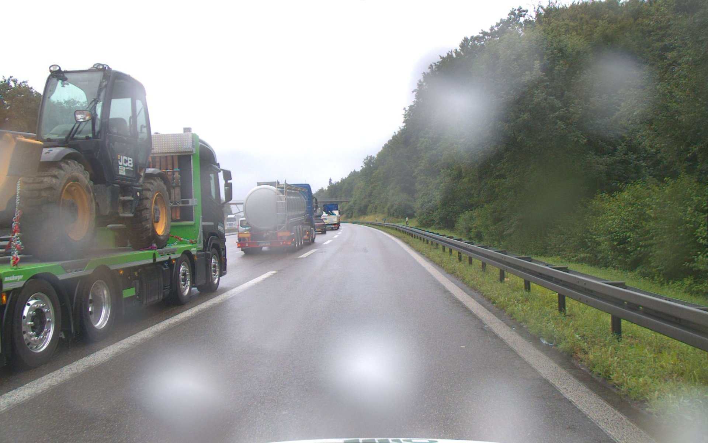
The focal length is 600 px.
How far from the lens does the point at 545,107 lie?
85.5 feet

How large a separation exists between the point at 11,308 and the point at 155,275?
13.6ft

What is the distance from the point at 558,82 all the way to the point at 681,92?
1319 centimetres

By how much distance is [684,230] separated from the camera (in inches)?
557

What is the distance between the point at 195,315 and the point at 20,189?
374cm

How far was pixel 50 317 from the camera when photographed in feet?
21.1

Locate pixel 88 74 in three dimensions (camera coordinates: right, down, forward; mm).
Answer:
(-3559, -1789, 7820)

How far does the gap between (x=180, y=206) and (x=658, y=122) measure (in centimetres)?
1143

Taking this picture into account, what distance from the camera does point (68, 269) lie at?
663cm

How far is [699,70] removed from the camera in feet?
42.1

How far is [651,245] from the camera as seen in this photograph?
55.5 feet

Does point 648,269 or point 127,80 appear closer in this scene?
point 127,80

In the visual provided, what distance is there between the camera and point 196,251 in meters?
11.3

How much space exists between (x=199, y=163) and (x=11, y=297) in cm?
644

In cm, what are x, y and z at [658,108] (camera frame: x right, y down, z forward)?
(745, -260, 1486)

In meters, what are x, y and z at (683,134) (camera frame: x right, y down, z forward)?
(7.81, -1.92, 14.34)

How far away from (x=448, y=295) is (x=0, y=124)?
803 centimetres

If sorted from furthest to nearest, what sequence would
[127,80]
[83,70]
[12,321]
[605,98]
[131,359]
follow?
[605,98], [127,80], [83,70], [131,359], [12,321]

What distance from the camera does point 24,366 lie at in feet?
18.9

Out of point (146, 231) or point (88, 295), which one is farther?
point (146, 231)

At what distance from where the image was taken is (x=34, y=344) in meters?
6.04

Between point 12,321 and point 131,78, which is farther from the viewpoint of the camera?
point 131,78

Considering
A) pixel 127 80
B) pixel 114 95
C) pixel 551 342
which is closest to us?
pixel 551 342
